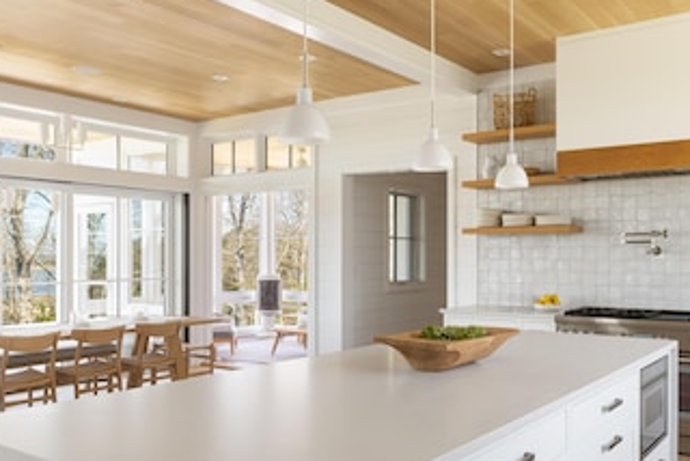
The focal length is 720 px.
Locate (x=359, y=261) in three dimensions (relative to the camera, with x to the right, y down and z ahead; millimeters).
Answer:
(126, 307, 6814)

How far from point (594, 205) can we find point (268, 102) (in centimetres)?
313

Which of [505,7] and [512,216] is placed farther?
[512,216]

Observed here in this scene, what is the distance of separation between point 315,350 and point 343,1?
142 inches

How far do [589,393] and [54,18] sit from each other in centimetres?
370

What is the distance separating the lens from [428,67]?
4949 millimetres

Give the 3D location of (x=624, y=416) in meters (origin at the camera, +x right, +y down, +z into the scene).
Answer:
(1.00, 0.68, 2.59)

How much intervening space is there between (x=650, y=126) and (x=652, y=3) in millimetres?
711

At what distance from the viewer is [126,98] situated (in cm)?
653

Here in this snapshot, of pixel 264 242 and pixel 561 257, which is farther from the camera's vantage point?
pixel 264 242

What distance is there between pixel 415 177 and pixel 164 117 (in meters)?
2.68

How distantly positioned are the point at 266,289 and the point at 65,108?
3.54m

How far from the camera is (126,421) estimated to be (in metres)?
1.67

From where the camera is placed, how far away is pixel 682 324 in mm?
4282

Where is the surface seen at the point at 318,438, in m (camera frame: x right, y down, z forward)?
(-0.06, 0.45, 1.51)

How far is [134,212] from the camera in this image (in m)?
7.18

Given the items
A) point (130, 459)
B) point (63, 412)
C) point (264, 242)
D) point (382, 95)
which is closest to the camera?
point (130, 459)

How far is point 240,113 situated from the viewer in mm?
7267

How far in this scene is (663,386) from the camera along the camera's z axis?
124 inches

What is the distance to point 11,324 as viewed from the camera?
610 cm

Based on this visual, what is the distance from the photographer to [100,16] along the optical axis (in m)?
4.30

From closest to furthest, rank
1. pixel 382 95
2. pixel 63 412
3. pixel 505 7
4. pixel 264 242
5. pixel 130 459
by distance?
1. pixel 130 459
2. pixel 63 412
3. pixel 505 7
4. pixel 382 95
5. pixel 264 242

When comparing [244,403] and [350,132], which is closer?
[244,403]
